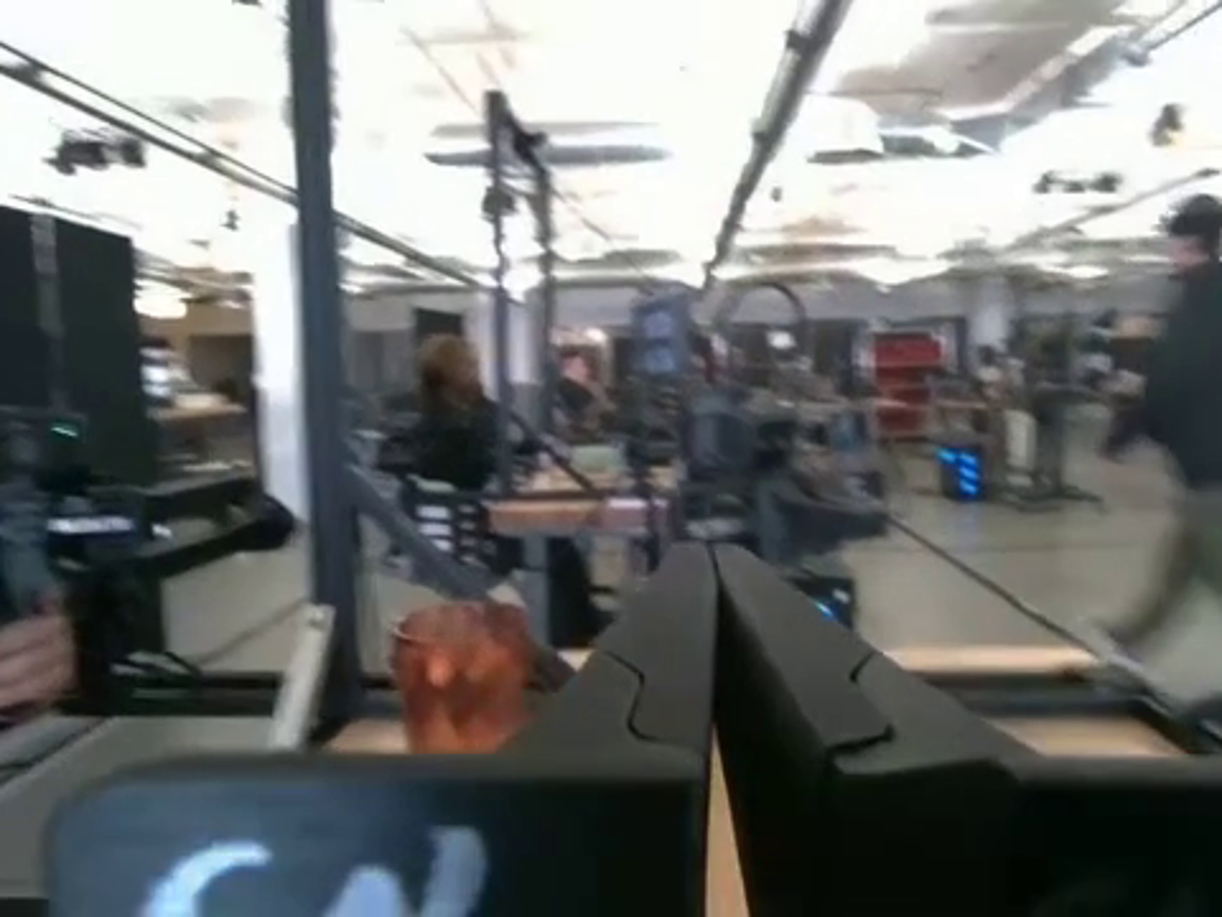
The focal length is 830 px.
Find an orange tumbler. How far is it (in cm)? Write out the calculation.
Pixel: (462, 653)
Edges: (395, 677), (528, 677)
Size in pixels = 528 - 395 = 133 px
True size: about 8.4 cm
Distance = focal length * true size / size in pixels = 830 * 8.4 / 133 = 52.4 cm
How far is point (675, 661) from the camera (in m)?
0.072
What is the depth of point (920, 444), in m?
4.329
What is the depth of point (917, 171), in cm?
414.8
